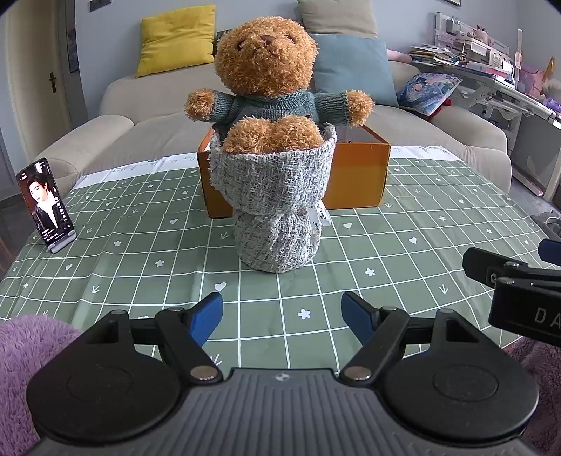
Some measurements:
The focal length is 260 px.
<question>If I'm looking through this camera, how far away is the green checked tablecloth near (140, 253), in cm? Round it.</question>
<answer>35 cm</answer>
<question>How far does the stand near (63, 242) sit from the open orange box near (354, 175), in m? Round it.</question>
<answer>0.53 m</answer>
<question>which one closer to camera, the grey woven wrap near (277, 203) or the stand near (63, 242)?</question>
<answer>the grey woven wrap</answer>
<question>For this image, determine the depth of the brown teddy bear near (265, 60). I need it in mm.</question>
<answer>209 mm</answer>
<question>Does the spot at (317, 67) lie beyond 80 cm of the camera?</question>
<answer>yes</answer>
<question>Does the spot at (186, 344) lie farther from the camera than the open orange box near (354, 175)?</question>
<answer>no</answer>
